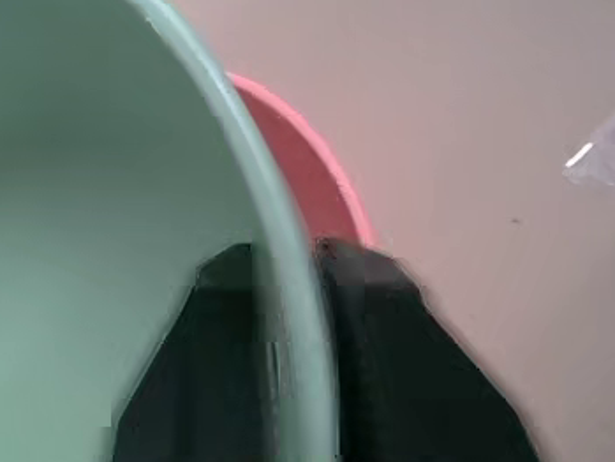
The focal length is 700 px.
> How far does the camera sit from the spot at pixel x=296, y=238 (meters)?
Approximately 0.072 m.
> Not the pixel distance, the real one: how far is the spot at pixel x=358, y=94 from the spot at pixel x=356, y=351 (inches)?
Close to 6.5 in.
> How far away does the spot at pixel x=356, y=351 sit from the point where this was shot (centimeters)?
The depth is 6.6 cm.
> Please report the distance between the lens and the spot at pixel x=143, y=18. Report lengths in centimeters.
The camera is 6.8 cm from the spot at pixel x=143, y=18.
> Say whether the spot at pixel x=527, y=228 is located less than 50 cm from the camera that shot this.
Yes
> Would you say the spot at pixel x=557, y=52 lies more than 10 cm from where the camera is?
Yes
